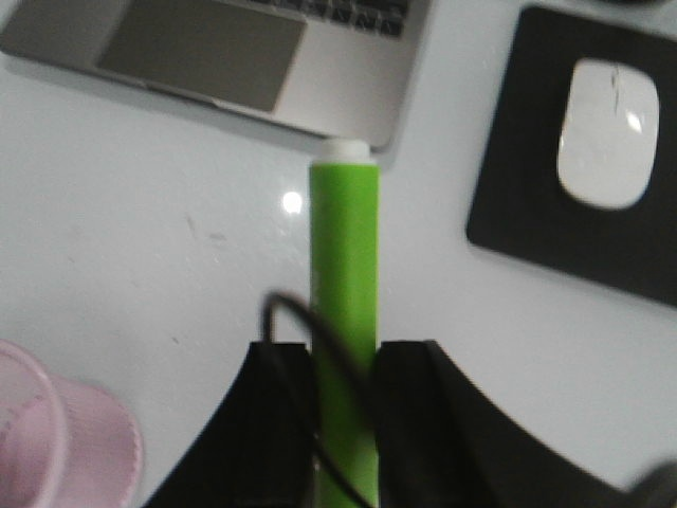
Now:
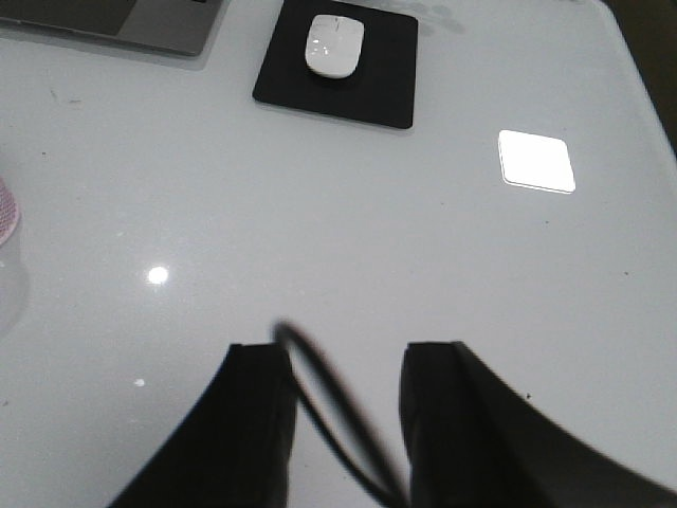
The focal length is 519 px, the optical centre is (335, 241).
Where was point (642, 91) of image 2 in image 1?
out of view
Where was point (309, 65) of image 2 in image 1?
[562, 181]
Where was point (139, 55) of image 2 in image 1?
[301, 145]
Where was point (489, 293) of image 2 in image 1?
out of view
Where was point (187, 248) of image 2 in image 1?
out of view
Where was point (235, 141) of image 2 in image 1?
[433, 326]
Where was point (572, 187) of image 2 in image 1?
out of view
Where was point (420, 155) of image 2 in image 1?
out of view
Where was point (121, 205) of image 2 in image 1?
hidden
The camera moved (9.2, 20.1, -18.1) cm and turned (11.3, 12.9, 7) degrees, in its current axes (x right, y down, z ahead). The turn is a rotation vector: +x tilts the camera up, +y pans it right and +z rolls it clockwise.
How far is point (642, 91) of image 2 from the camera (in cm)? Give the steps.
Match in image 1: out of view, so can't triangulate
Depth ≈ 62.7 cm
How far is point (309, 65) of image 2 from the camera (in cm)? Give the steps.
Match in image 1: (562, 181)
Lens distortion: small
With the camera's turn undone = (562, 181) rotated by (-11.3, -12.9, -7) degrees = (430, 266)
Parallax in y = 266 - 65 = 201 px
Pixels from centre = 266 - 241 = 25 px
Depth = (focal length × move down - pixels from centre × move ahead) / parallax = (519 × 20.1 - 25 × (-18.1)) / 201 = (10431.9 - (-452.5)) / 201 = 10884.4 / 201 = 54.2 cm
